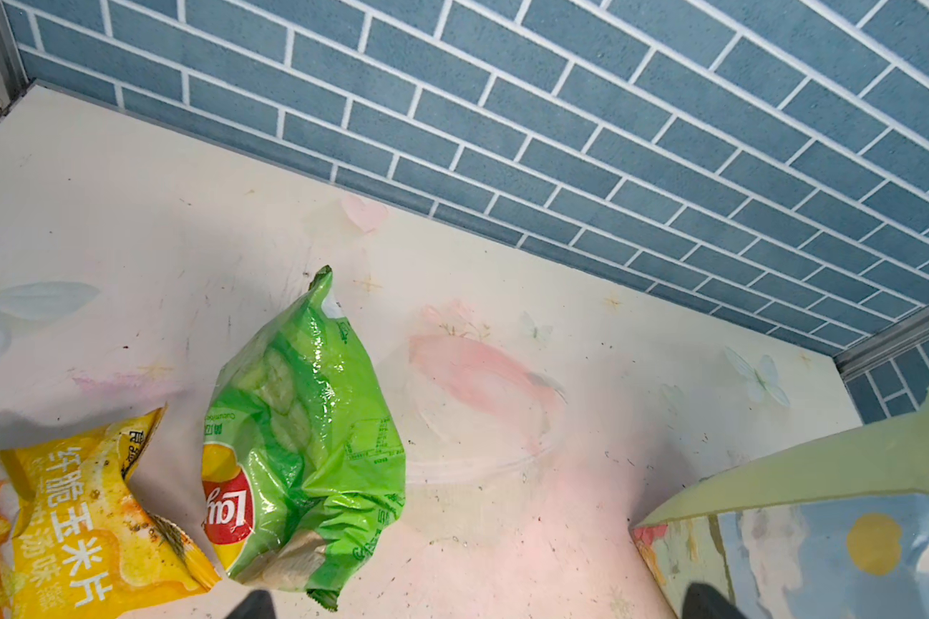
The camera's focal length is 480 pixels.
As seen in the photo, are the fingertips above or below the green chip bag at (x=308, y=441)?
below
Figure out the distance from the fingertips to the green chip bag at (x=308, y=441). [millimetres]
203
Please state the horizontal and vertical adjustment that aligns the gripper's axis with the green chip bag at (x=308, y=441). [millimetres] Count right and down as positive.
[-97, 92]
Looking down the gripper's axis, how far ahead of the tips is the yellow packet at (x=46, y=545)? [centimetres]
11.2
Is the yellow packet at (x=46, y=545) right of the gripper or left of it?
left
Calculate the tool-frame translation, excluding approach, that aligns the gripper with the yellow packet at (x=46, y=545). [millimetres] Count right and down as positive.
[-226, 122]
